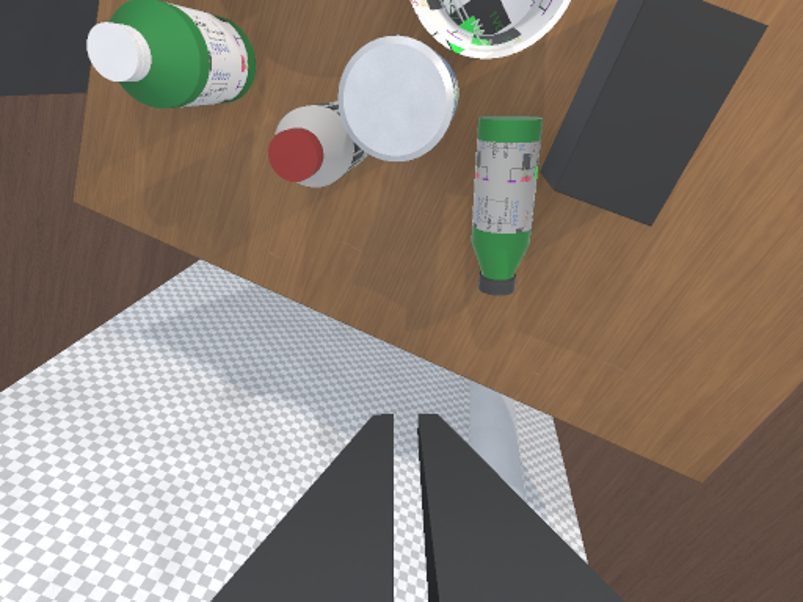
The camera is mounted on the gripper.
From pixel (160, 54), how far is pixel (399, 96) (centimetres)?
14.7 centimetres
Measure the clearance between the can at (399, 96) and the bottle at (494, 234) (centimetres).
1.8 centimetres
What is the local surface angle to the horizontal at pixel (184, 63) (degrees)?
54 deg
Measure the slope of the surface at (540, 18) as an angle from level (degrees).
75 deg
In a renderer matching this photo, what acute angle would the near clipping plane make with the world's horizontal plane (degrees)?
25 deg
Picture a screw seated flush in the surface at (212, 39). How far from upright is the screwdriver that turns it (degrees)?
90 deg
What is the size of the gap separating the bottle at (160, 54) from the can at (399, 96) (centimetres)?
9.6 centimetres
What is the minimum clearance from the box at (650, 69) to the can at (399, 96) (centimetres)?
8.0 centimetres
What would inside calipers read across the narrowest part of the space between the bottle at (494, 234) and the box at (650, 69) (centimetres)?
0.5 centimetres
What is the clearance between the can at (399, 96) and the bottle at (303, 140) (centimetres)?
0.8 centimetres
